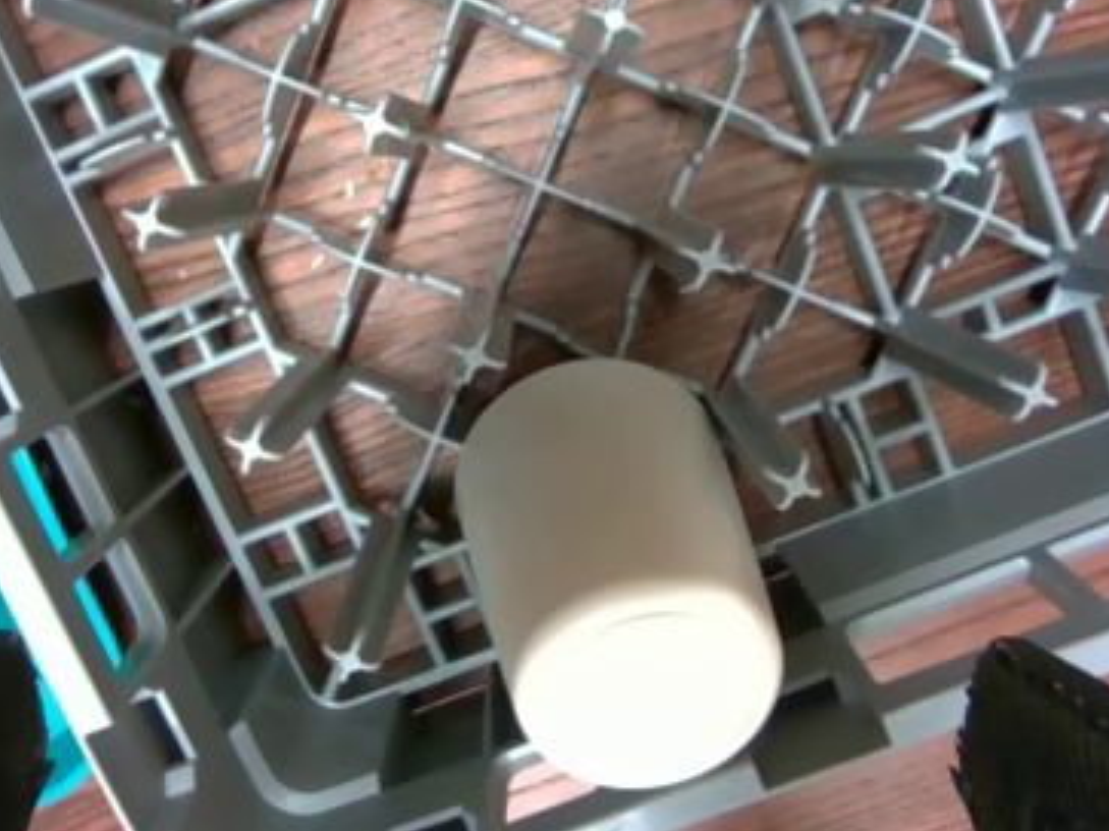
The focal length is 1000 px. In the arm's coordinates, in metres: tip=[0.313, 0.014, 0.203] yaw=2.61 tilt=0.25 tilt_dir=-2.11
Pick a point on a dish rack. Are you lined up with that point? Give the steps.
Dish rack: pixel (896, 84)
Going straight down, the gripper lands at: (501, 326)
Error right in the picture: about 0.112 m
Error up in the picture: about 0.068 m
Picture right, in the arm's axes = (cos(yaw), sin(yaw)) = (cos(2.61), sin(2.61)) = (-0.862, 0.507)
Picture up, in the arm's axes = (-sin(yaw), cos(yaw)) = (-0.507, -0.862)
Move = error right * picture right + error up * picture up = 0.112 * (-0.862, 0.507) + 0.068 * (-0.507, -0.862) = (-0.131, -0.002) m
New position = tip + move = (0.313, 0.014) + (-0.131, -0.002) = (0.182, 0.012) m
Distance to move = sqrt((-0.131)^2 + (-0.002)^2) = 0.131 m
Lined up (within 0.02 m)? 0.131 >= 0.02, so no
